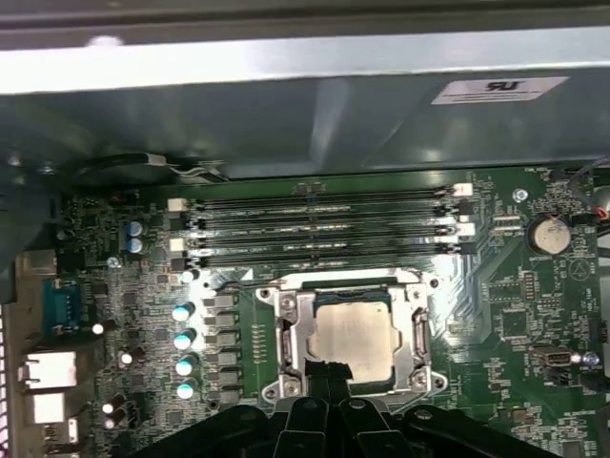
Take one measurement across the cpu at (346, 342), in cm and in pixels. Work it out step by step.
Physical size ≈ 4.9 cm
Opposite edges: (309, 342), (397, 342)
Size in pixels = 397 - 309 = 88 px
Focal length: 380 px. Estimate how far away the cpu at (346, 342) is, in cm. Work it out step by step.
Depth = focal length · physical size / size in pixels = 380 · 4.9 / 88 = 21.2 cm
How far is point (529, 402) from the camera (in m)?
0.215
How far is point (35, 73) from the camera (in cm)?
6.1
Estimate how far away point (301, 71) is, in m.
0.062
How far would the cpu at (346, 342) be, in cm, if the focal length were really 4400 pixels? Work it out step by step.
Depth = focal length · physical size / size in pixels = 4400 · 4.9 / 88 = 245.0 cm
